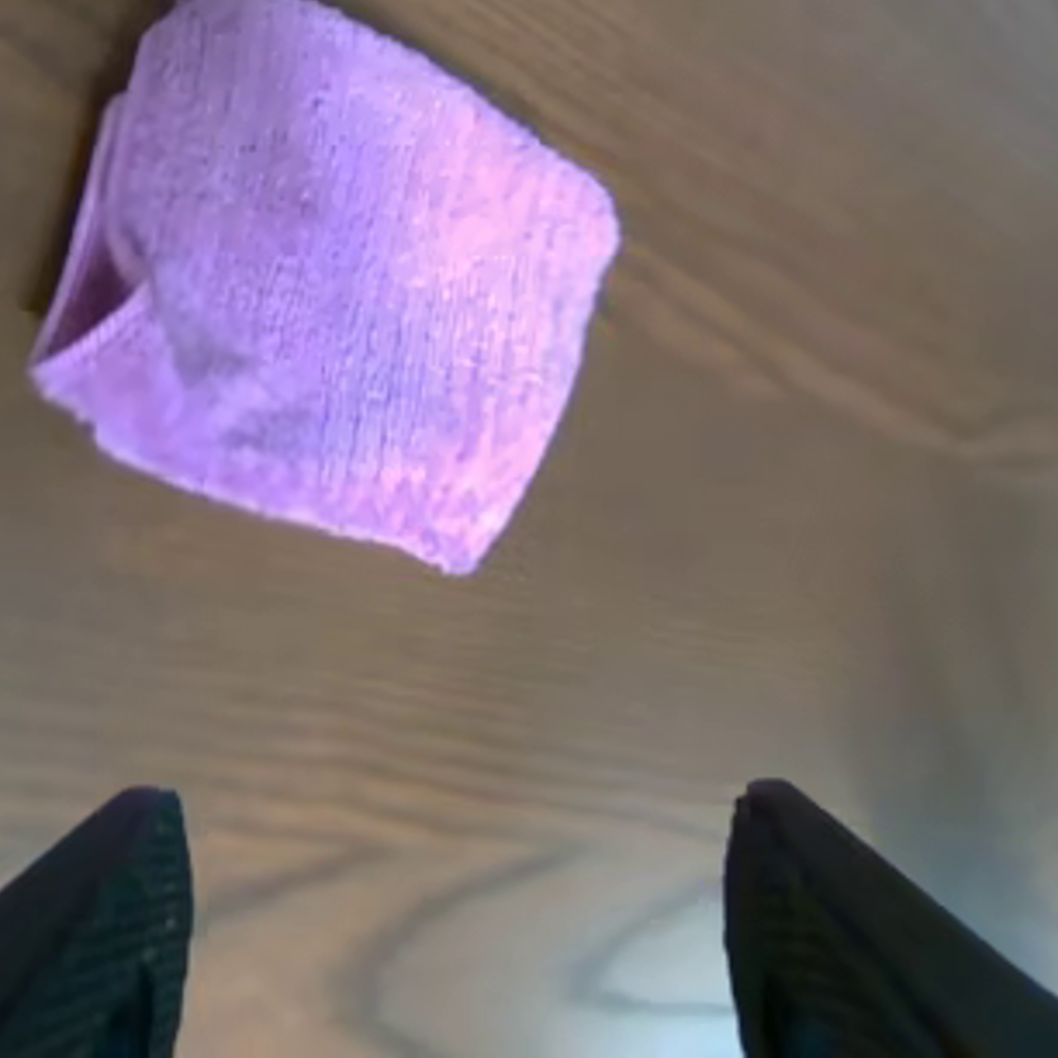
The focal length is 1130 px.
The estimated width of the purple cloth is 14.2cm.
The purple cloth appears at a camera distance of 28.4cm.
